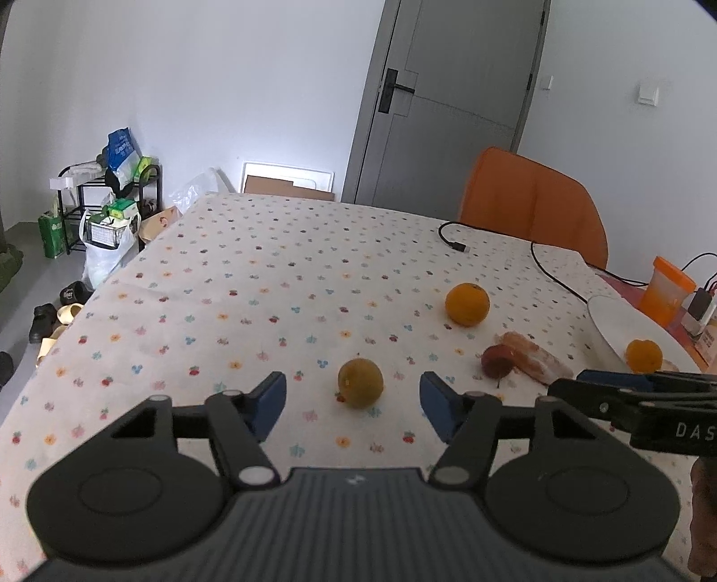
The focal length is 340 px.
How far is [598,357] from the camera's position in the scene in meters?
0.256

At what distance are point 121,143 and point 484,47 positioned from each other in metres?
1.895

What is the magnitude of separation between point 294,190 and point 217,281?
1.421 meters

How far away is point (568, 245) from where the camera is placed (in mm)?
749

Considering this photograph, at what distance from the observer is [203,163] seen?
150.0cm

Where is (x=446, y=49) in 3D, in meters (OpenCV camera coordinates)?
(0.449, -1.241, 1.269)

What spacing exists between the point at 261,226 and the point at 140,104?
1.650 m

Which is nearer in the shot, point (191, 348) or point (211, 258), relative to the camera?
point (191, 348)

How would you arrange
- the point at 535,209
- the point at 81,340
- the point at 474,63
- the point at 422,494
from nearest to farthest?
the point at 422,494 → the point at 81,340 → the point at 535,209 → the point at 474,63

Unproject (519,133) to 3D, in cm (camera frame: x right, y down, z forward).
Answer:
(90.0, -91.1, 150.7)

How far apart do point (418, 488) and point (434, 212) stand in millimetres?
1820

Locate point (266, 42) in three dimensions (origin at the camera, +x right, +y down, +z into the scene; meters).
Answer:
(-0.426, -1.232, 1.206)

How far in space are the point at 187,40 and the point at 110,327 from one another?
1.745m

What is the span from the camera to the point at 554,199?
2.417 ft

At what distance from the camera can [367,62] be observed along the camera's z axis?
1.313m

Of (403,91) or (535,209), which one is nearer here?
(535,209)

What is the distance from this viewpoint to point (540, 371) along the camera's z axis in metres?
0.229

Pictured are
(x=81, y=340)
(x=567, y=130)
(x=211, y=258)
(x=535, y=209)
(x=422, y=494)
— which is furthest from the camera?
(x=567, y=130)

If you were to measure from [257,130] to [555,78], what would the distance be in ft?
5.075

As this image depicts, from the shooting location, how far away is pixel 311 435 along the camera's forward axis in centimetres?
16.3

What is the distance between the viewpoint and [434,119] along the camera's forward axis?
1.478 meters

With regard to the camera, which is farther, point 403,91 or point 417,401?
point 403,91

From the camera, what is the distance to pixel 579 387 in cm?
15.0
